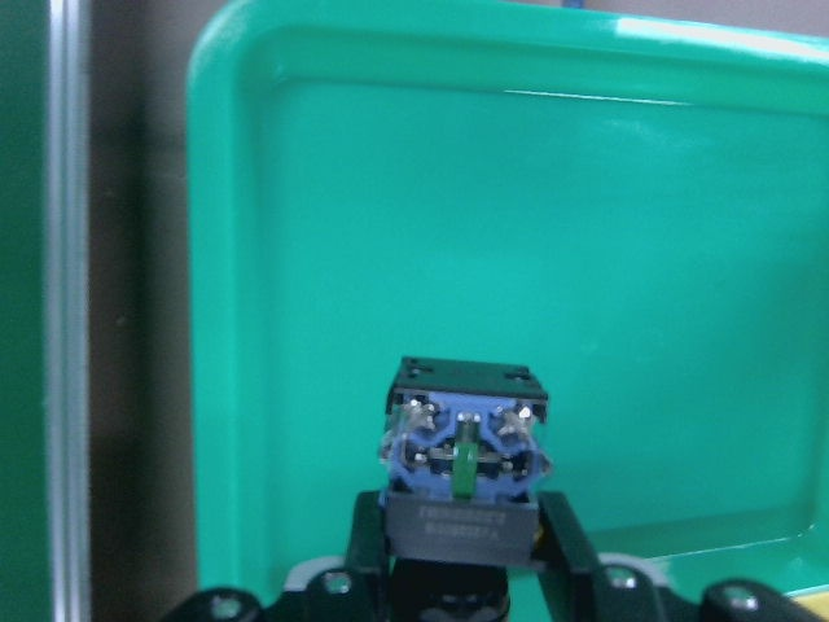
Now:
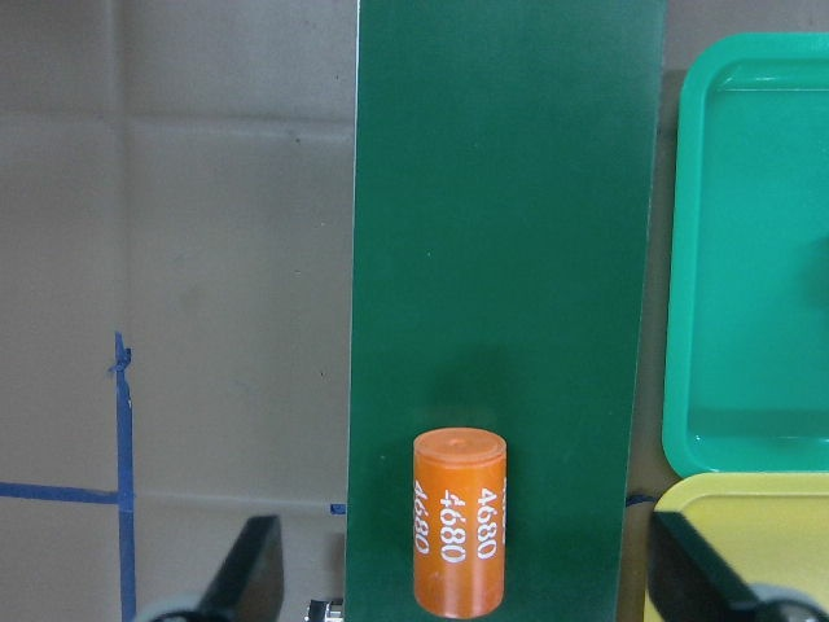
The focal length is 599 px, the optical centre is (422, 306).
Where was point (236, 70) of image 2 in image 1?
out of view
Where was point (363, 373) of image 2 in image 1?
out of view
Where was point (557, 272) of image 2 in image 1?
out of view
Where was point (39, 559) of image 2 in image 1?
out of view
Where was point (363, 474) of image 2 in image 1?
out of view
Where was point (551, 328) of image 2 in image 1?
out of view
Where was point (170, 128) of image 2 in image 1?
out of view
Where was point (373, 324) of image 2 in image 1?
out of view
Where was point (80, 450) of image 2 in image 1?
out of view
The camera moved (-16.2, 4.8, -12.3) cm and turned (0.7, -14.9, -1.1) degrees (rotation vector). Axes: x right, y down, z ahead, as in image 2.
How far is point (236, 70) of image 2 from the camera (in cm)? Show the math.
In image 1: out of view, so can't triangulate
Estimated depth ≈ 36.3 cm
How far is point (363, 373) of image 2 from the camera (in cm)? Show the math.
In image 1: out of view, so can't triangulate
Estimated depth ≈ 31.1 cm
